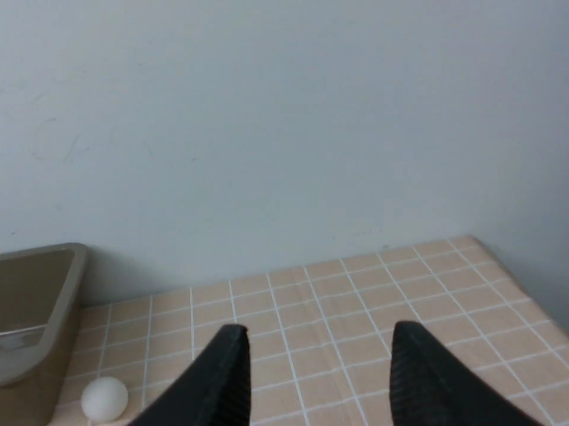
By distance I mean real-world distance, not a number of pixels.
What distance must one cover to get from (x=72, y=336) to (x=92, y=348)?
0.025 meters

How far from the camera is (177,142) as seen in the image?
0.603 metres

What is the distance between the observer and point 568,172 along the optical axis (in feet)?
2.253

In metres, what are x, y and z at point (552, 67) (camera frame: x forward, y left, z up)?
(0.619, -0.309, 0.168)

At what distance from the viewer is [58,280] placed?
0.632 meters

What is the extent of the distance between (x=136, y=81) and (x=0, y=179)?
0.609ft

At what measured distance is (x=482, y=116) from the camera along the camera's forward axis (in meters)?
0.637

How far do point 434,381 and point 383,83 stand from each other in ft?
1.807

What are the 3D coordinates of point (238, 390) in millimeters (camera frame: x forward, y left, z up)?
(101, 9, -33)

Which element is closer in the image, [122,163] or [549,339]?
[549,339]

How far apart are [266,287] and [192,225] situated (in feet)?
0.383

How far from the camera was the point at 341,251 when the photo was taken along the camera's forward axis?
69.6 cm

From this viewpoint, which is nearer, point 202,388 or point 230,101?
point 202,388

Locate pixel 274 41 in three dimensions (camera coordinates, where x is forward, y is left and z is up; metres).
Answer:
(0.568, 0.011, 0.180)

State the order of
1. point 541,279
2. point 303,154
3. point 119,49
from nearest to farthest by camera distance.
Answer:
1. point 119,49
2. point 303,154
3. point 541,279

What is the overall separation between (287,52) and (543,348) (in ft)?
1.287

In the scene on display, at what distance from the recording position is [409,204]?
0.678 meters

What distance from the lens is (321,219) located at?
2.201 ft

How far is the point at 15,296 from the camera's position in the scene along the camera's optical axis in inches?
24.81

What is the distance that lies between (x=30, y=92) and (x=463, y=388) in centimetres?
57.4

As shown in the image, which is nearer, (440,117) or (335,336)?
(335,336)

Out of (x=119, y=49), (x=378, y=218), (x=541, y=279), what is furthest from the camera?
(x=541, y=279)

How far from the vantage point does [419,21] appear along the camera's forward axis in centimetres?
57.7
